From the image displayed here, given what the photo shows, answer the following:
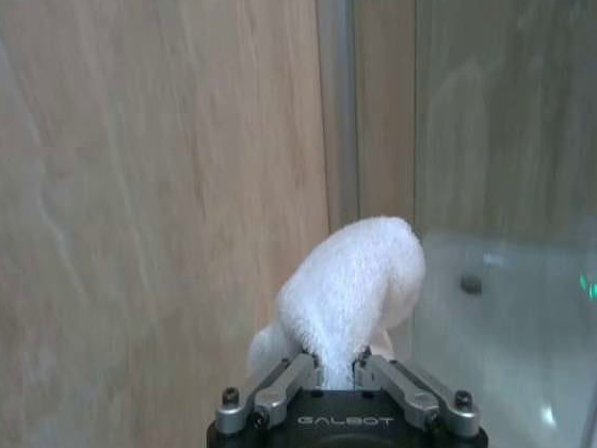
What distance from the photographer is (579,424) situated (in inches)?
18.68

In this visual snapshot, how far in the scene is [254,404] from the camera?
13.2cm

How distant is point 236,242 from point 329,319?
0.20m

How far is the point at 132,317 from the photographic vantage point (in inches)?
10.48

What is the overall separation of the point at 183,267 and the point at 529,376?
0.49 metres

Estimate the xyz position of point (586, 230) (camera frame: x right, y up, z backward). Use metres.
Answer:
(0.352, -0.006, -0.402)

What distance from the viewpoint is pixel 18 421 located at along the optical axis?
0.21m

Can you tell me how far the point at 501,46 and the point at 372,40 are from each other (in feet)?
0.50

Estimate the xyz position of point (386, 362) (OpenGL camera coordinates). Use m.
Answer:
(0.040, -0.047, -0.153)

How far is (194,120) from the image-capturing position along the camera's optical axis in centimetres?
29.6

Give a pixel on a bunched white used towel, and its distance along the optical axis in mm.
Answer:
(344, 297), 174 mm

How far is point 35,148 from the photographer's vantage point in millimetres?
204

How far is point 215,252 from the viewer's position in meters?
0.33

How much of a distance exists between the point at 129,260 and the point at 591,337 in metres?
0.55

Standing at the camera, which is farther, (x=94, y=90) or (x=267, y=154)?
(x=267, y=154)

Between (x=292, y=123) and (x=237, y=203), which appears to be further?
(x=292, y=123)

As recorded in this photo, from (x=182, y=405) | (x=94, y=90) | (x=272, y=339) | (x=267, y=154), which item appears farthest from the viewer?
(x=267, y=154)

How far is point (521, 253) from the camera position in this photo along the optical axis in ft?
1.45
